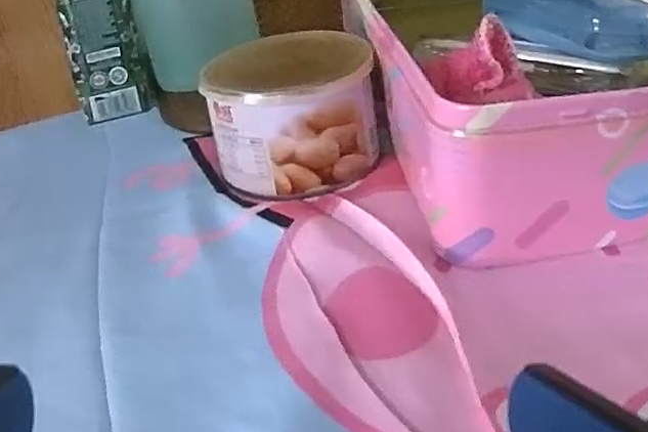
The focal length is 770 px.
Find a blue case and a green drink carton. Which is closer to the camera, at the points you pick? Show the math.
Blue case: pixel (569, 13), depth ≈ 38.7 cm
Green drink carton: pixel (98, 38), depth ≈ 49.1 cm
Compare the depths: 38.7 < 49.1
Closer to the camera: blue case
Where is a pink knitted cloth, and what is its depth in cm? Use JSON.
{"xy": [483, 63], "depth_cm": 31.3}
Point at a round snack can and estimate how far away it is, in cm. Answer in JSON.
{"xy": [292, 130], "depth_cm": 35.6}
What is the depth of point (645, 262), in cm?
28.4
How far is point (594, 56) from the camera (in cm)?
37.2
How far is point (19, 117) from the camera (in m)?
0.565
